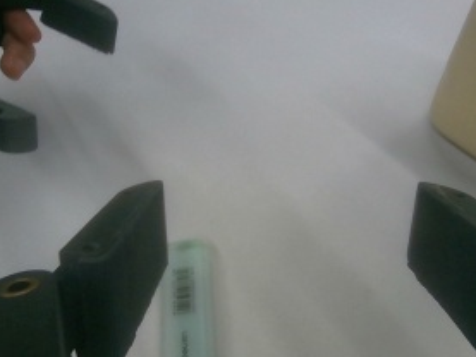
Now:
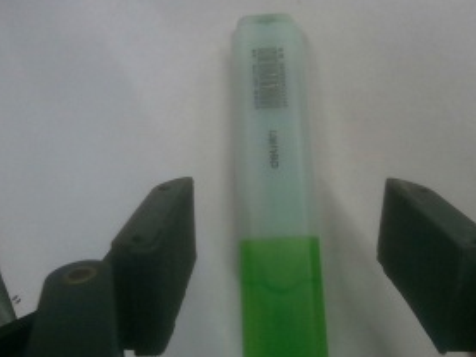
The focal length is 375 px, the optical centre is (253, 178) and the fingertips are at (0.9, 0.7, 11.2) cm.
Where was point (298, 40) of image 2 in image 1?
[205, 257]
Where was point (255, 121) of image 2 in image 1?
[172, 324]
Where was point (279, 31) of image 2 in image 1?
[191, 255]
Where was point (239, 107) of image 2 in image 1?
[163, 312]
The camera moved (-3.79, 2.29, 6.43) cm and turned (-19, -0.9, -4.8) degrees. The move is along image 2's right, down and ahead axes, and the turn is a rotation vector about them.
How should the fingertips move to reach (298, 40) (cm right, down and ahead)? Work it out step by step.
Match in image 1: (205, 257)
Lens distortion: small
With the camera's turn undone = (205, 257) rotated by (19, 0.9, 4.8) degrees = (210, 127)
Disparity in x = 210 − 298 = -88 px
Pixels from centre = 210 − 253 = -43 px
Depth = (focal length × move right − pixels from centre × move ahead) / disparity = (375 × (-3.79) − (-43) × 6.43) / (-88) = (-1421.25 − (-276.49)) / (-88) = -1144.76 / (-88) = 13.0 cm
Right of the camera = (x − centre x) × depth / focal length = (298 − 253) × 13.0 / 375 = 1.6 cm
Down from the camera = (y − centre y) × depth / focal length = (40 − 178) × 13.0 / 375 = -4.8 cm
From the fingertips = (right, down, depth) − fingertips = (1.6, -4.8, 13.0) − (0.9, 0.7, 11.2) = (0.7, -5.5, 1.8) cm
Would closing now pinch that exact spot? no
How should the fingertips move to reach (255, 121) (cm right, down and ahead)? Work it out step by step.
Match in image 1: (172, 324)
Lens distortion: small
With the camera's turn undone = (172, 324) rotated by (19, 0.9, 4.8) degrees = (177, 186)
Disparity in x = 177 − 255 = -78 px
Pixels from centre = 177 − 253 = -76 px
Depth = (focal length × move right − pixels from centre × move ahead) / disparity = (375 × (-3.79) − (-76) × 6.43) / (-78) = (-1421.25 − (-488.68)) / (-78) = -932.57 / (-78) = 12.0 cm
Right of the camera = (x − centre x) × depth / focal length = (255 − 253) × 12.0 / 375 = 0.1 cm
Down from the camera = (y − centre y) × depth / focal length = (121 − 178) × 12.0 / 375 = -1.8 cm
From the fingertips = (right, down, depth) − fingertips = (0.1, -1.8, 12.0) − (0.9, 0.7, 11.2) = (-0.8, -2.5, 0.8) cm
Would closing now pinch that exact spot? no
